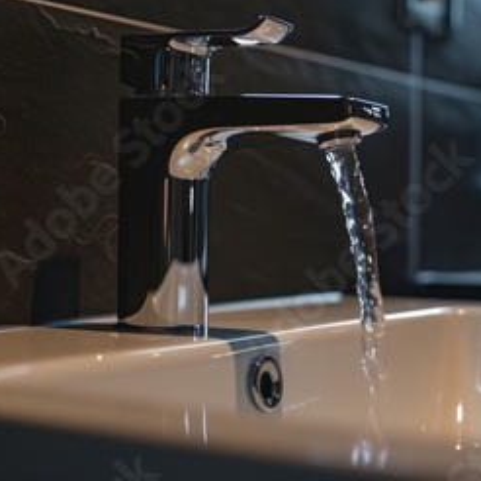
In this image, the depth of the faucet lever handle seen at column 186, row 55 is roughly 90.2 centimetres.
The longest measurement of the chrome faucet seen at column 192, row 155 is around 18.0 centimetres.
The chrome faucet seen at column 192, row 155 lies at a distance from the faucet lever handle seen at column 186, row 55 of about 5.4 centimetres.
